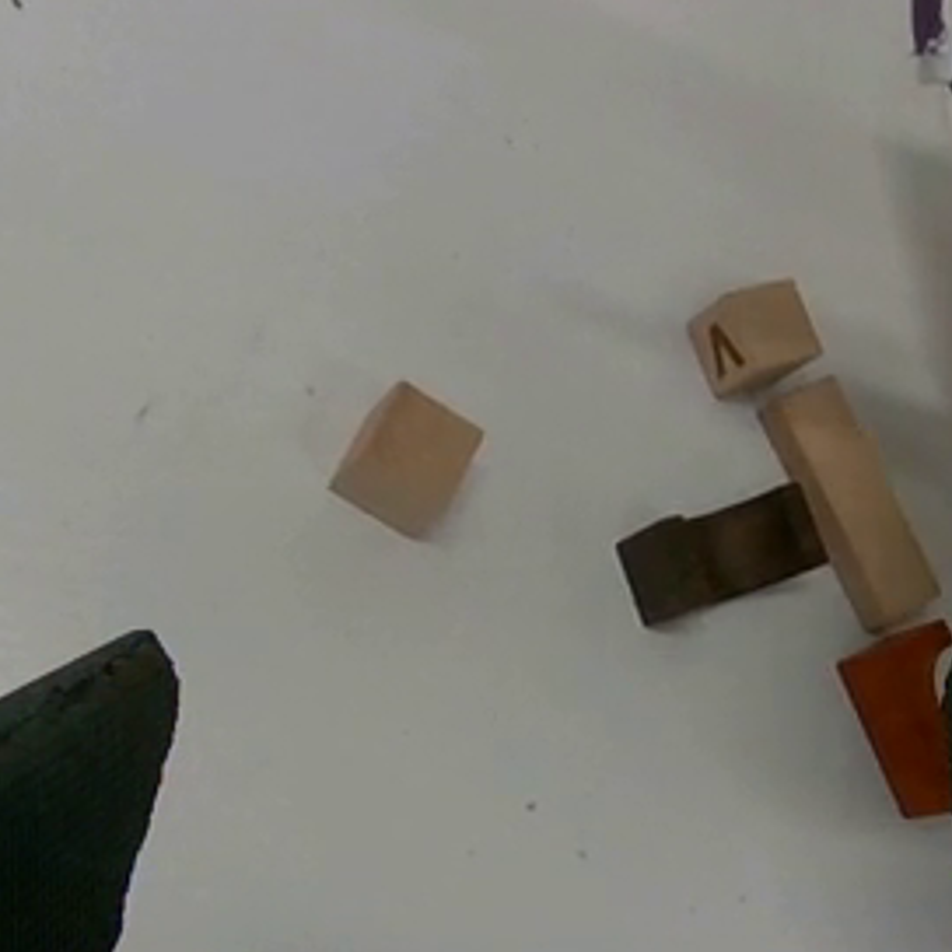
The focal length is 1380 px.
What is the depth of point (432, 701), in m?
0.409
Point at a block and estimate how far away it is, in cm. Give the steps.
Pixel: (407, 460)
Edges: (373, 517), (440, 406)
Size in pixels = sqrt((440 - 373)^2 + (517 - 406)^2) = 130 px
Real size ≈ 3.9 cm
Depth = focal length * real size / size in pixels = 1380 * 3.9 / 130 = 41.4 cm
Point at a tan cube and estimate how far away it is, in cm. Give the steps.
Pixel: (750, 337)
Edges: (702, 358), (806, 316)
Size in pixels = sqrt((806 - 702)^2 + (358 - 316)^2) = 112 px
Real size ≈ 3.9 cm
Depth = focal length * real size / size in pixels = 1380 * 3.9 / 112 = 48.1 cm
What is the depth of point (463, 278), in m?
0.455
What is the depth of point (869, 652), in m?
0.477
